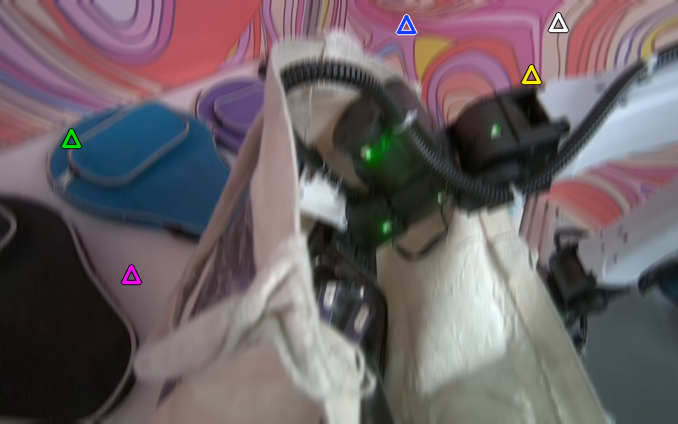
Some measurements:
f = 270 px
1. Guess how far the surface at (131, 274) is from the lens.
348 millimeters
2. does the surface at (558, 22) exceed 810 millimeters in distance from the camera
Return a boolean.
false
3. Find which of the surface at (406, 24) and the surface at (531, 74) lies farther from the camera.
the surface at (406, 24)
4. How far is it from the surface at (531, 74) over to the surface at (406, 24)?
297 millimeters
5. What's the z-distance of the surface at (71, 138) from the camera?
400 millimeters
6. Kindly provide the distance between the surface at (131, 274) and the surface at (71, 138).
208 millimeters
